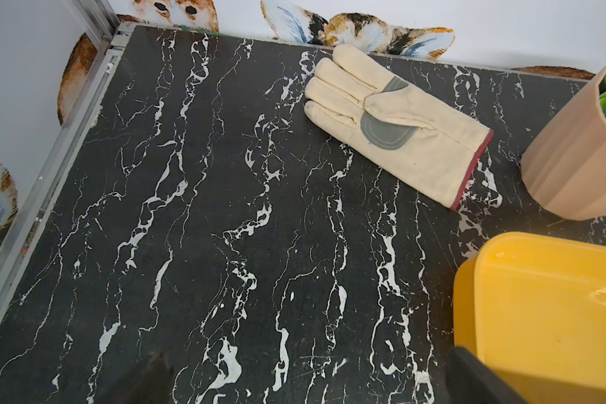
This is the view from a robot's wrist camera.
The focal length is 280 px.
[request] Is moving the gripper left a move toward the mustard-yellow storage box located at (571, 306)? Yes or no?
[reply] no
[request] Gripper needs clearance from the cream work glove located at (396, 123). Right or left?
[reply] left
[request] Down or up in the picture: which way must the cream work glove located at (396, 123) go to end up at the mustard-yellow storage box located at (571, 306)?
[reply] down
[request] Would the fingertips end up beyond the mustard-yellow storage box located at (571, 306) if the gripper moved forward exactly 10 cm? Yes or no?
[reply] no
